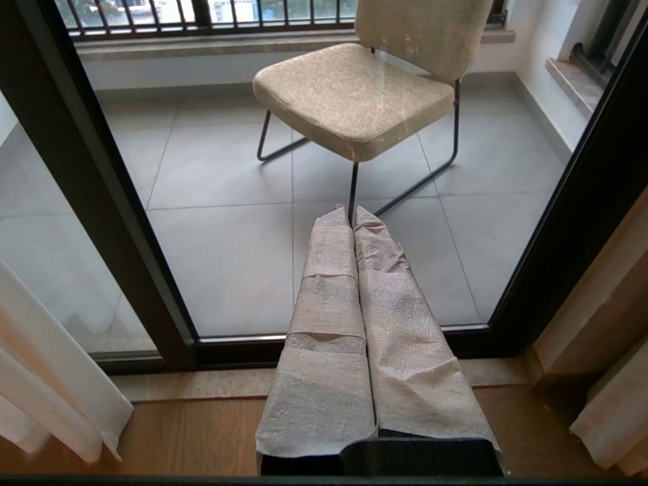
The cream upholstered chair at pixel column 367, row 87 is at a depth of 1.36 metres.
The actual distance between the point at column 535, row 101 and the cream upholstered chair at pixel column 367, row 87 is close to 0.72 metres.
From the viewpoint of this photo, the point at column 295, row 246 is 1.38 metres away.
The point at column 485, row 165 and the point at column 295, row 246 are 0.76 metres apart.
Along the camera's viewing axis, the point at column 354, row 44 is 1.54 metres out.
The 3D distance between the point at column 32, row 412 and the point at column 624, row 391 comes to 1.09 metres.
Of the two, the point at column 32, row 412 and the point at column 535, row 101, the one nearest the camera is the point at column 32, row 412.
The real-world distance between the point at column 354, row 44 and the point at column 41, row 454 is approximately 1.50 metres.
